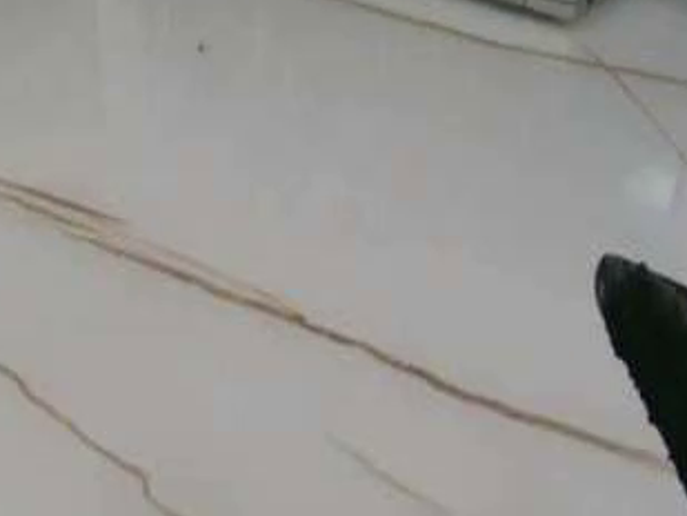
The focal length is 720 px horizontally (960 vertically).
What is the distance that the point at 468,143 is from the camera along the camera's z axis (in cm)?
42.9

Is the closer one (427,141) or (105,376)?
(105,376)

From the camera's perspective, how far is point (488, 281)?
342 mm

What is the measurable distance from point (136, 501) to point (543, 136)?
289 mm

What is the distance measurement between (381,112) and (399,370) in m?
0.182

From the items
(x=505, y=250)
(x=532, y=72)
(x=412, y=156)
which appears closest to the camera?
(x=505, y=250)

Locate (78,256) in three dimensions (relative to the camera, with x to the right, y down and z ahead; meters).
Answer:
(-0.131, 0.000, 0.340)

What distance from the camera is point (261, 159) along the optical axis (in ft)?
1.348

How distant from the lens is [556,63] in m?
0.509

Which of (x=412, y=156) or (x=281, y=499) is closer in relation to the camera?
(x=281, y=499)

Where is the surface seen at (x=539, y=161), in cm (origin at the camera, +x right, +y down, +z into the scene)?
(10.3, -3.9, 41.8)

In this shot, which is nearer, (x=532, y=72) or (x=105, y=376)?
(x=105, y=376)

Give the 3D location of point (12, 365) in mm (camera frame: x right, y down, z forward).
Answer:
(-140, 34, 286)

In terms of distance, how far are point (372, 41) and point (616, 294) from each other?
1.396 feet

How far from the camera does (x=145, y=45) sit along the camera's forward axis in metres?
0.518

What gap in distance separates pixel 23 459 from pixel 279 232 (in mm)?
154

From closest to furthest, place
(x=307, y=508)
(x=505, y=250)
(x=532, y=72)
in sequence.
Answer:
(x=307, y=508) < (x=505, y=250) < (x=532, y=72)

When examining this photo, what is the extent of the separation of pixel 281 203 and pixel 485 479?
0.162 metres

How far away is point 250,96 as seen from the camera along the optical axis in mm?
464

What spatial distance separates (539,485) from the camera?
265 millimetres

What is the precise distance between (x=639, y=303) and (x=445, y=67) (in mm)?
396

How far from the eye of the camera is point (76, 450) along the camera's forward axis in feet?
0.849

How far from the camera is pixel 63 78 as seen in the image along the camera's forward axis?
475 millimetres
